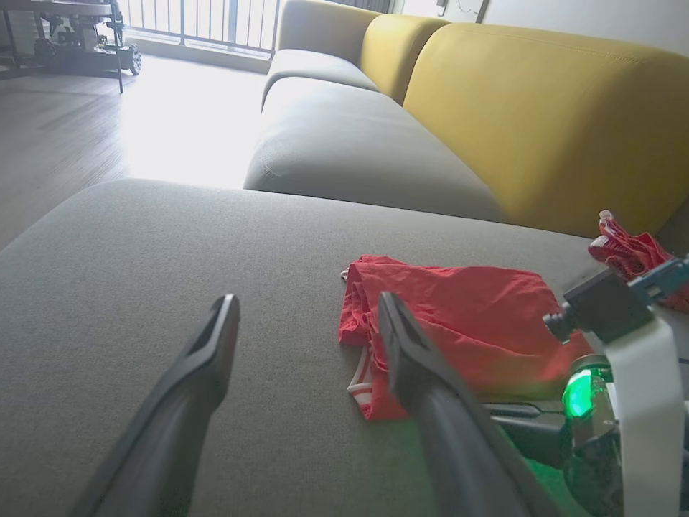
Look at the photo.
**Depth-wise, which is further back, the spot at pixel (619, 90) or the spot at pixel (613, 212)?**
the spot at pixel (613, 212)

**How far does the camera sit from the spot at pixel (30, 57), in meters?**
~2.176m

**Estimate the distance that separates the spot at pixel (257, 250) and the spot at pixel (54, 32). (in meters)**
~3.133m

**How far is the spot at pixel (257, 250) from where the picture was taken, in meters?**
~0.379m

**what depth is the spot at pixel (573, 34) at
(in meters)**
~0.843m

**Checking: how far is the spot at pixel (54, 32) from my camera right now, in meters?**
~2.240m

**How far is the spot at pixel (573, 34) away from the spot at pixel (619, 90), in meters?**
~0.270m

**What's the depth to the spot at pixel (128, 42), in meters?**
~2.985m

